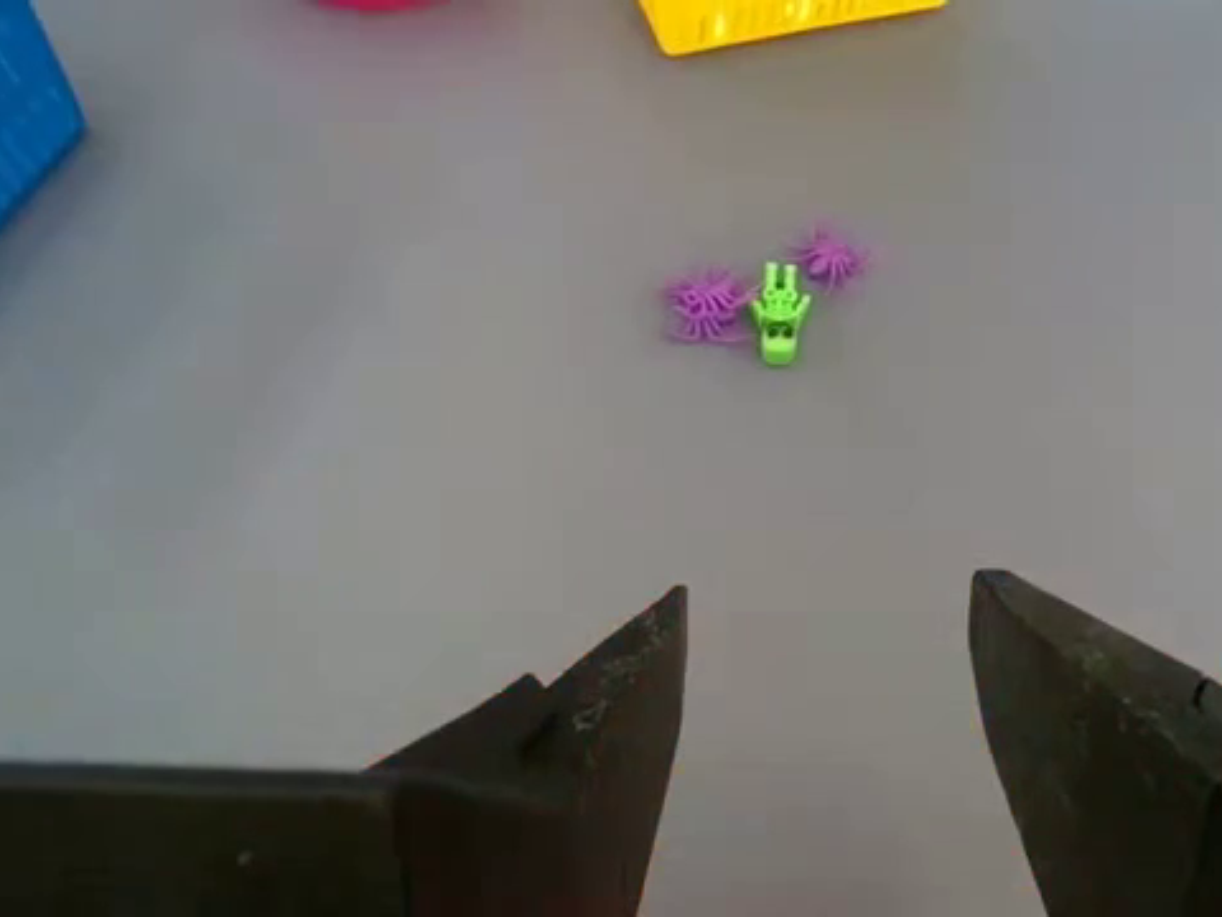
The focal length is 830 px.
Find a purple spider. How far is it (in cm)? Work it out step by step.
Location: (711, 296)
Opposite edges: (670, 305), (744, 305)
Span in pixels = 744 − 670 = 74 px
True span ≈ 2.4 cm
Depth = focal length × true span ÷ span in pixels = 830 × 2.4 ÷ 74 = 26.9 cm
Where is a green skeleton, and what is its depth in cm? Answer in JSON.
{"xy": [780, 304], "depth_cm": 26.5}
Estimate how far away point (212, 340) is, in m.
0.25
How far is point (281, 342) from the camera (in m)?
0.25
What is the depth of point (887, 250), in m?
0.29
